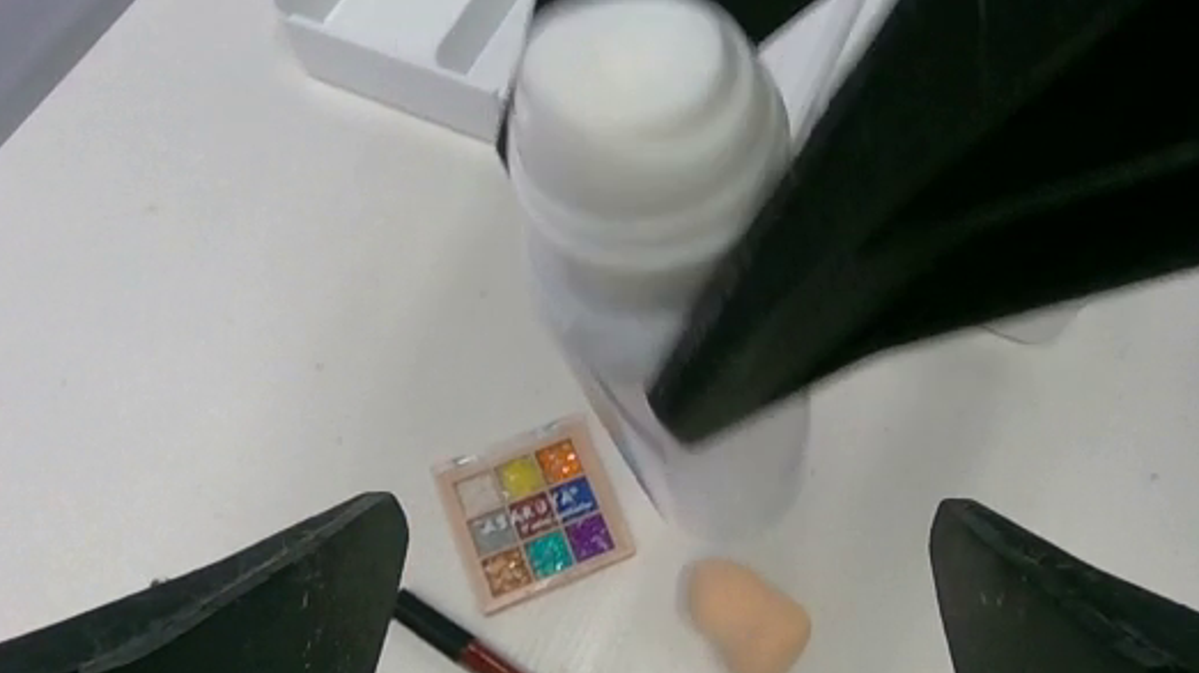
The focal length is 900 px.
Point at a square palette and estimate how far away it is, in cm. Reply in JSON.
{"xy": [534, 513], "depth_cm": 39.7}
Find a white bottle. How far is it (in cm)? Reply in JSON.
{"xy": [651, 136], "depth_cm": 8.8}
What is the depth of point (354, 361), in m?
0.426
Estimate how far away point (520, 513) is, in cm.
39.8
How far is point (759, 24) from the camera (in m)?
0.132
